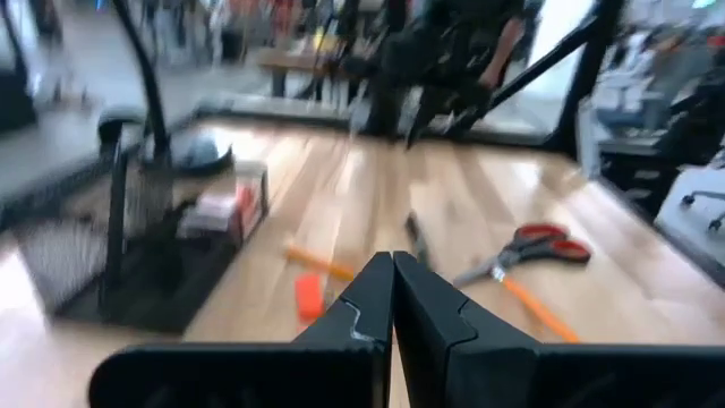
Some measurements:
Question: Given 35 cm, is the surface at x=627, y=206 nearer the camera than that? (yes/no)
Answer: No.

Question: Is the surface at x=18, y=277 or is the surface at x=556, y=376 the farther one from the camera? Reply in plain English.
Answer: The surface at x=18, y=277 is the more distant one.

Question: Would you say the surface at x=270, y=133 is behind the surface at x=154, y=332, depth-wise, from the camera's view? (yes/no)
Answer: Yes.

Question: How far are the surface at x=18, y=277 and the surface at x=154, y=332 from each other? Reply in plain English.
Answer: approx 15.3 cm

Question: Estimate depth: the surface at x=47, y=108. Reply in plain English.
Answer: About 332.7 cm.

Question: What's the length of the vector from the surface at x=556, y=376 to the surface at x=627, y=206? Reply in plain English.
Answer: Straight line: 62.1 cm.

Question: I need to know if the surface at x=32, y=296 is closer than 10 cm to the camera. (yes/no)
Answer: No.

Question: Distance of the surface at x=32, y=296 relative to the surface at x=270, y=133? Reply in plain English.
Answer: Looks like 46.5 cm.

